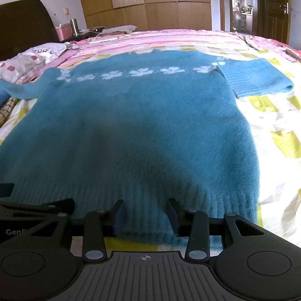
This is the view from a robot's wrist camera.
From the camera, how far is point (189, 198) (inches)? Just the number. 5.6
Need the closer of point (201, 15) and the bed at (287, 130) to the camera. bed at (287, 130)
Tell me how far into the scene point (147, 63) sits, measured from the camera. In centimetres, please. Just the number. 40.8
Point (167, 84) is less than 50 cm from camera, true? Yes
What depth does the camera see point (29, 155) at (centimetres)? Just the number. 21.7
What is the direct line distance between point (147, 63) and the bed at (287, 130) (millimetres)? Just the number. 349
